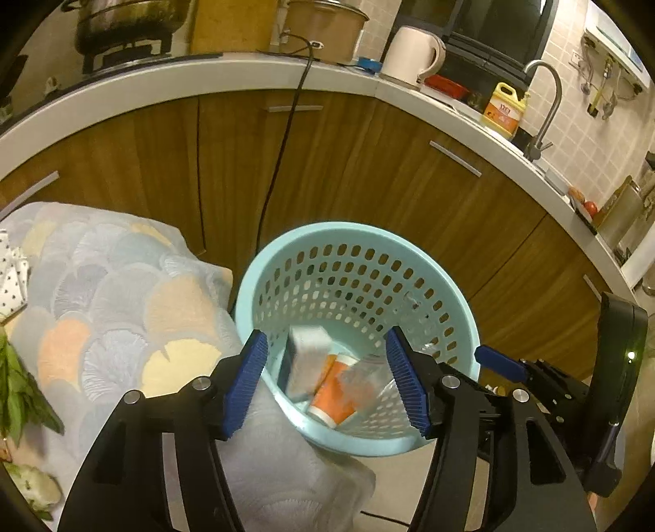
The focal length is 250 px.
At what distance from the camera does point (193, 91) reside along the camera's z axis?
0.806 feet

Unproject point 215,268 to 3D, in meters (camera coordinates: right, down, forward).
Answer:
(-0.093, -0.003, 0.194)

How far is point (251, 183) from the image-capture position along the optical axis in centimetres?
48.6

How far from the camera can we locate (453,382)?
7.4 centimetres

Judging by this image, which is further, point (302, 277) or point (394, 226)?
point (394, 226)

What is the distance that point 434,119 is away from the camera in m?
0.463

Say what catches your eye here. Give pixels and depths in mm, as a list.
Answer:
- scallop-patterned cloth [123,295]: 124 mm

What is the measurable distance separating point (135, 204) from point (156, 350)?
0.317 meters

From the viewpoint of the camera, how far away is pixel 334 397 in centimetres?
34.0

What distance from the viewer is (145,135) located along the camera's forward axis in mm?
244

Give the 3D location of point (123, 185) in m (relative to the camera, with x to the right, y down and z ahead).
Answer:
(-0.301, -0.127, 0.264)

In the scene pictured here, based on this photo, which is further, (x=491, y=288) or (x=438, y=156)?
(x=491, y=288)

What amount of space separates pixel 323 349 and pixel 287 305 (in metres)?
0.079

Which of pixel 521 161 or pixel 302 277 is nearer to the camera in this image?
pixel 302 277

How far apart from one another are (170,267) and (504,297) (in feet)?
2.303

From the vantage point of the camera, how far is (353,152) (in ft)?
2.179

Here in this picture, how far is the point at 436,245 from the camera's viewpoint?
633 millimetres

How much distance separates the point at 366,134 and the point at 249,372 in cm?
67.8
